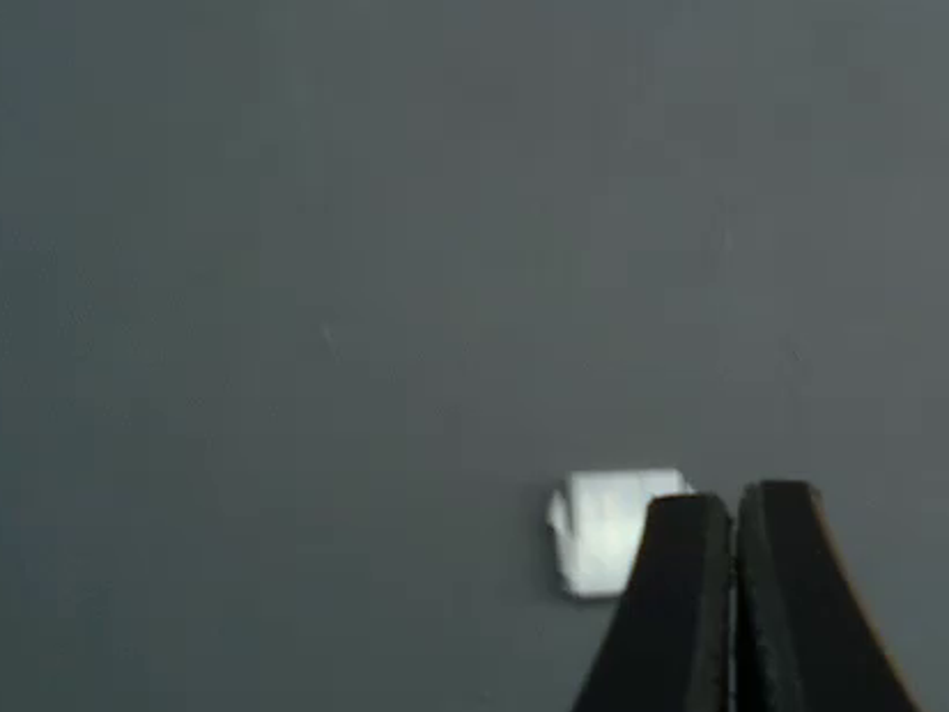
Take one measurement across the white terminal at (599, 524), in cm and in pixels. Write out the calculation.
Physical size ≈ 2.8 cm
Edges: (561, 580), (638, 469)
Size in the image = sqrt((638 - 561)^2 + (580 - 469)^2) = 135 px
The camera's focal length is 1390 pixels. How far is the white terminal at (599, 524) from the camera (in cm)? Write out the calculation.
Depth = focal length * physical size / size in the image = 1390 * 2.8 / 135 = 28.8 cm
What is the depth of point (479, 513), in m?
0.290
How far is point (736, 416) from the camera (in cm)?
30.9
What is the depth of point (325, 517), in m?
0.282
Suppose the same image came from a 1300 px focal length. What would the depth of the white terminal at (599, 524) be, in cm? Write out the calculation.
Depth = focal length * physical size / size in the image = 1300 * 2.8 / 135 = 27.0 cm
